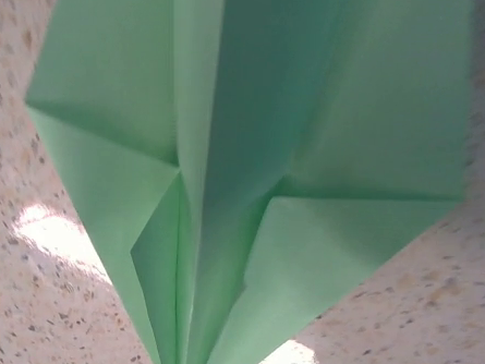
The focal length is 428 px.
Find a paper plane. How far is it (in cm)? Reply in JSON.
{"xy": [250, 145], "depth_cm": 12.3}
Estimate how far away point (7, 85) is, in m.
0.16
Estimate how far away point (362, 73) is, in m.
0.12
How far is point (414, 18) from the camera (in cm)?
11.6
